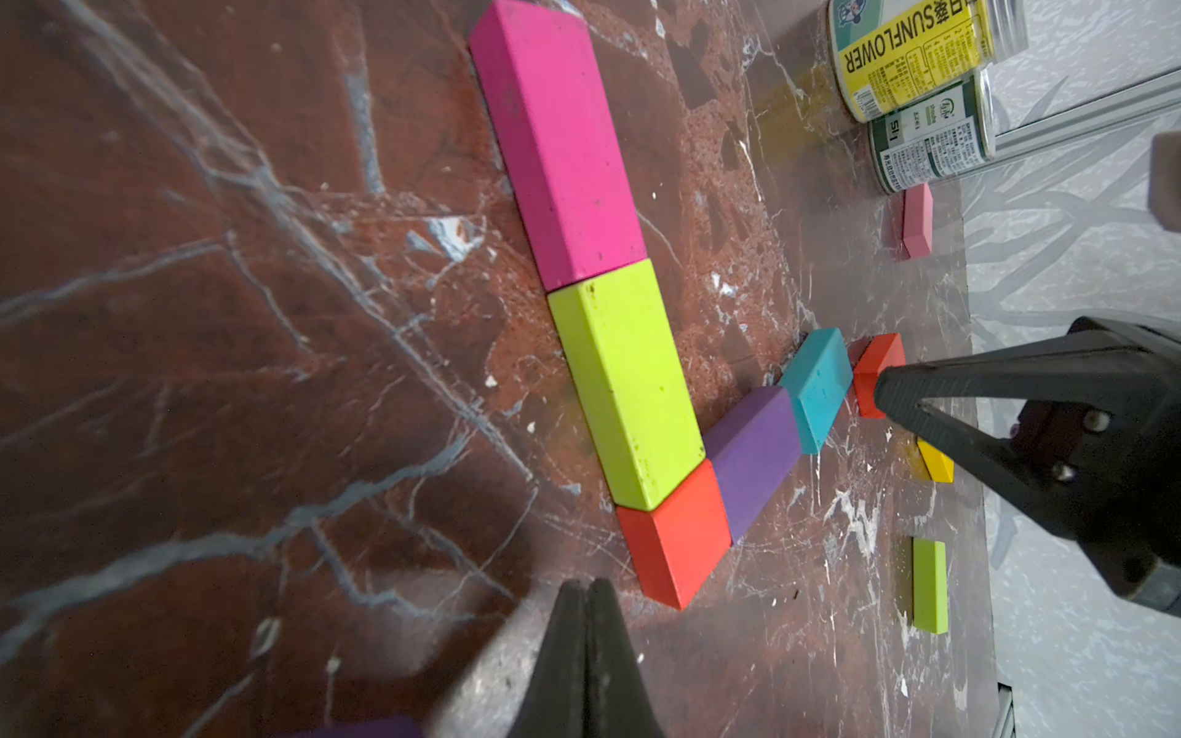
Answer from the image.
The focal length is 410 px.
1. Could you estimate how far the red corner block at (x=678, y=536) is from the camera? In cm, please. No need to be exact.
12cm.
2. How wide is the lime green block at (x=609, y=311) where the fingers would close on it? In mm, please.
32mm.
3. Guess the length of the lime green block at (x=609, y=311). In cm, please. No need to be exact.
6cm.
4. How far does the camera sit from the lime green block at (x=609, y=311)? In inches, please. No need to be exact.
4in.
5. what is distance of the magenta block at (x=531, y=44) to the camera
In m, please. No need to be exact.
0.10m.
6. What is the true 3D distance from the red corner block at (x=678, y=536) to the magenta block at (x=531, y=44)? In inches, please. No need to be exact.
5in.
